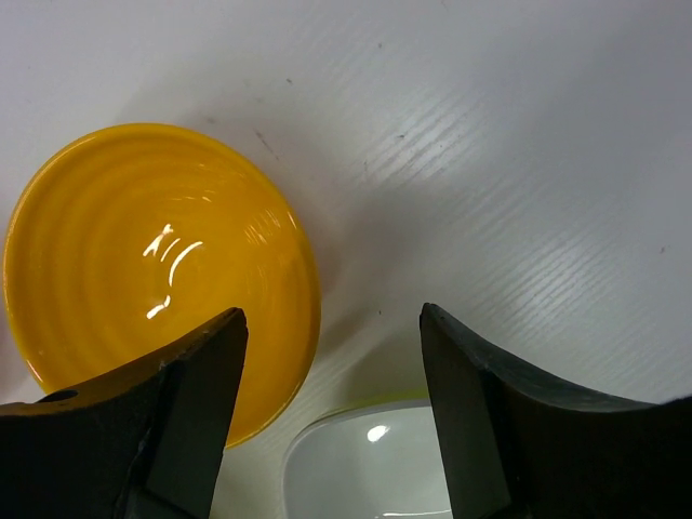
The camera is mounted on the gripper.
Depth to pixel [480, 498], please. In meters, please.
Close to 0.086m.
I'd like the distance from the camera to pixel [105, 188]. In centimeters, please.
Estimated at 16.9cm.
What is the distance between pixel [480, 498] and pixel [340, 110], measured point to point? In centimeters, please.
15.4cm
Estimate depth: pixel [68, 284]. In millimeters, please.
It's 177mm away.
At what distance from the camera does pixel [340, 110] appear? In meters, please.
0.185m, roughly.
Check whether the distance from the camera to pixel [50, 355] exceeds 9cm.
yes
